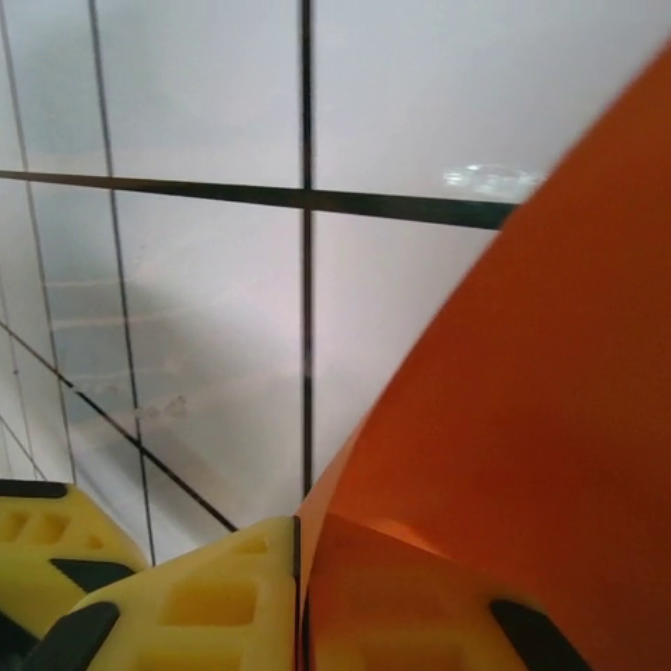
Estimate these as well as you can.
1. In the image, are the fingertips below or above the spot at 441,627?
above
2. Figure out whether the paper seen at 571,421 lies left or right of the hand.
right
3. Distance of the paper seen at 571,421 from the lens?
about 7.3 centimetres
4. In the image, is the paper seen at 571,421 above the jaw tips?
yes
